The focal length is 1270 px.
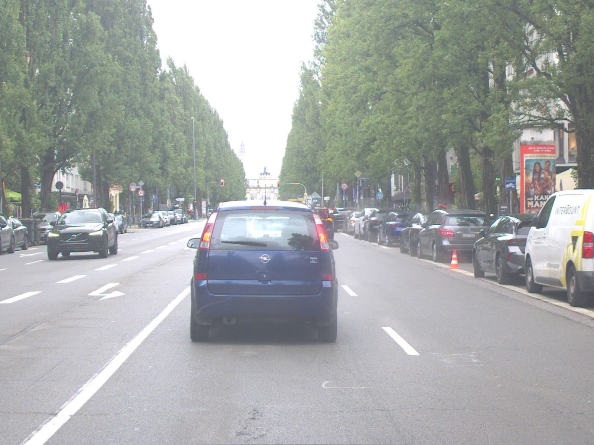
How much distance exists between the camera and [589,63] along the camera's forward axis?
36.4 m

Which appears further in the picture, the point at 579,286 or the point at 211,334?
the point at 579,286

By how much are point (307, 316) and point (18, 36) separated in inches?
2414

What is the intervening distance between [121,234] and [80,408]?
32897mm

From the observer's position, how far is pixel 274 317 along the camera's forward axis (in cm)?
1351

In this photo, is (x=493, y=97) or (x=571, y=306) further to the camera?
(x=493, y=97)

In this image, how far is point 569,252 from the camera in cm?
2090

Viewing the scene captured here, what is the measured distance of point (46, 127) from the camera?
78.8m

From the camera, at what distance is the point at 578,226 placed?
67.2 feet

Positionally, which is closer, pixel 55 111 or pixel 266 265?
pixel 266 265

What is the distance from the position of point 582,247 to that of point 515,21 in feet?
80.7

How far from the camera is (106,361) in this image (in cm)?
1256

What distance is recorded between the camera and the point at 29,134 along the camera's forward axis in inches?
2838

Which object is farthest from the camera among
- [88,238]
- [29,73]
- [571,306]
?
[29,73]

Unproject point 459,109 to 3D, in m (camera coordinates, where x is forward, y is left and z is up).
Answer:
(53.75, -6.88, 4.73)

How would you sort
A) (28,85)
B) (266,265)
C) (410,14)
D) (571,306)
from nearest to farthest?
(266,265) → (571,306) → (410,14) → (28,85)

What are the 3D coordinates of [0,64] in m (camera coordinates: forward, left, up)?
(70.83, 16.51, 8.77)

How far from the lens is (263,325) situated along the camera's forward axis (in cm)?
1420

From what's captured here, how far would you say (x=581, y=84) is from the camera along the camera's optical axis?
1475 inches

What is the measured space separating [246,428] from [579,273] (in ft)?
40.9

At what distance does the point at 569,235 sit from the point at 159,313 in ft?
23.3

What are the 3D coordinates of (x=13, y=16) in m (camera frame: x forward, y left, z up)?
(70.44, 15.73, 11.37)

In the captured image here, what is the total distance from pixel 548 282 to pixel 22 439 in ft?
51.0
